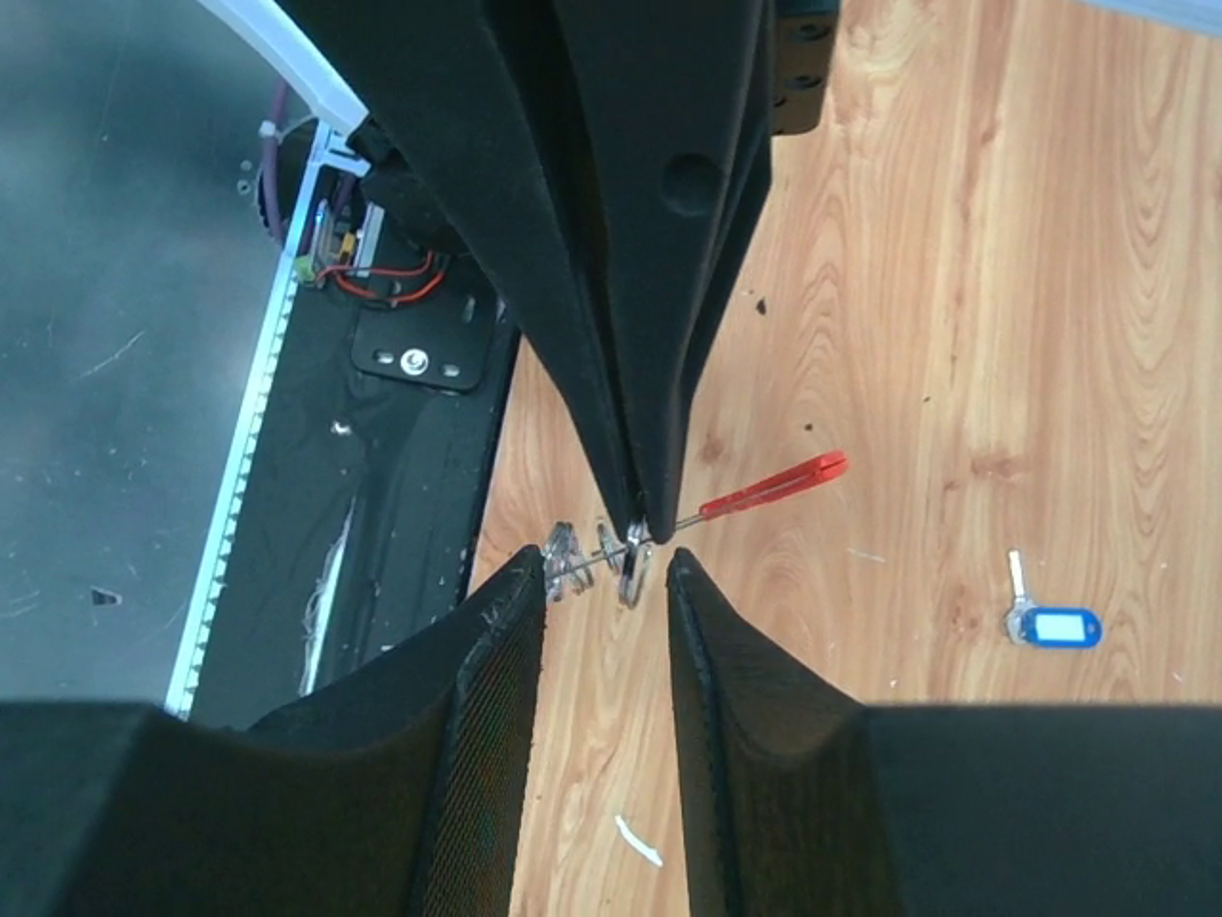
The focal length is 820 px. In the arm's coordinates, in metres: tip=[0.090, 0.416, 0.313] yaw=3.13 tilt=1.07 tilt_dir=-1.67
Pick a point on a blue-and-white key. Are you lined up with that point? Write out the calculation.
Blue-and-white key: pixel (1058, 629)
Going straight down, the gripper lands at: (539, 596)
Offset right in the image ≈ 0.292 m
Offset up in the image ≈ -0.018 m
Image right, in the arm's axes = (cos(yaw), sin(yaw)) = (cos(3.13), sin(3.13)) = (-1.000, 0.012)
Image up, in the arm's axes = (-sin(yaw), cos(yaw)) = (-0.012, -1.000)
Move = offset right * image right + offset up * image up = 0.292 * (-1.000, 0.012) + (-0.018) * (-0.012, -1.000) = (-0.292, 0.022) m
New position = tip + move = (0.090, 0.416) + (-0.292, 0.022) = (-0.202, 0.438) m
Length of the move = sqrt((-0.292)^2 + 0.022^2) = 0.293 m
Lined up (within 0.02 m)? 0.293 >= 0.02, so no
